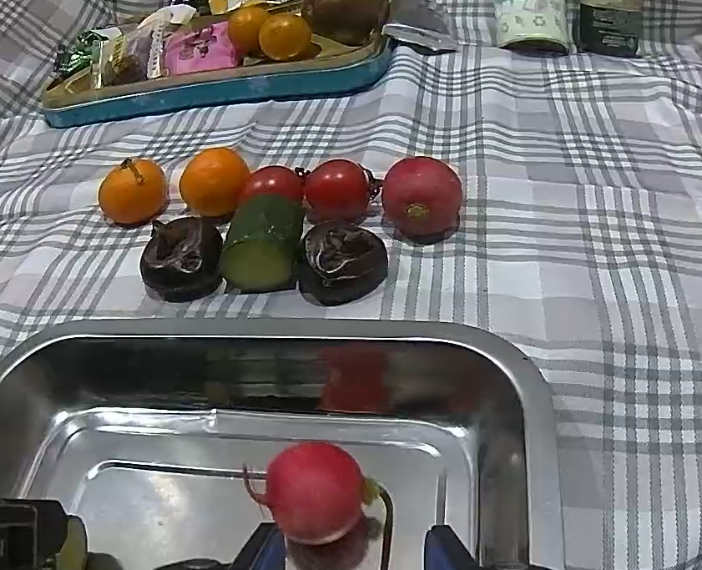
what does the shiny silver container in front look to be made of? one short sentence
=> It looks like it's made of metal, probably stainless steel.
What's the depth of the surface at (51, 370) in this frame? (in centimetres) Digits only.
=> 27.3
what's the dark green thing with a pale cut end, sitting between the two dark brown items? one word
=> Cucumber
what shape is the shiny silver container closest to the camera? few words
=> Rectangular with rounded corners
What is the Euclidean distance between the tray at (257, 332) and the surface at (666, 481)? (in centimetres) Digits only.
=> 17.9
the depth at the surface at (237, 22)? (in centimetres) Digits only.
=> 44.6
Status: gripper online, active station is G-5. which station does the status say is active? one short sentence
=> The active station is G-5.
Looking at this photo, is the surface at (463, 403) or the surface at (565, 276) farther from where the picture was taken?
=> surface at (565, 276)
